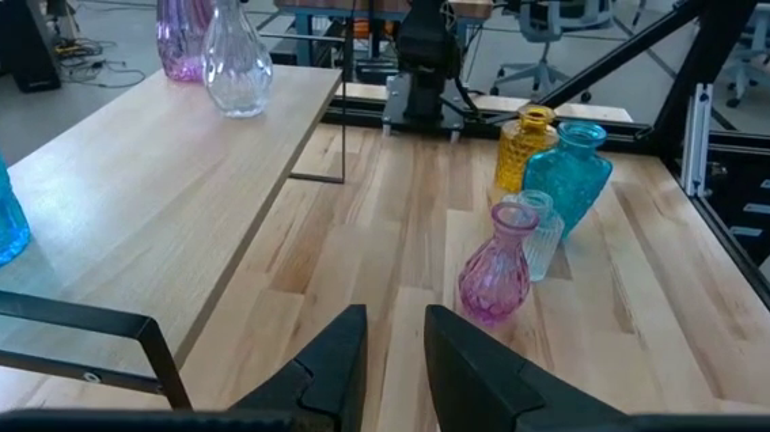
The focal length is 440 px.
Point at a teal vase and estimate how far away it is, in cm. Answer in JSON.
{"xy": [568, 171], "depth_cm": 44.5}
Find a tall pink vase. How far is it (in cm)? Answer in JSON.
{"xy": [188, 40], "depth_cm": 43.5}
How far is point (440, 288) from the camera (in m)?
0.441
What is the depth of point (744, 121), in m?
2.821
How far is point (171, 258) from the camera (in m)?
0.248
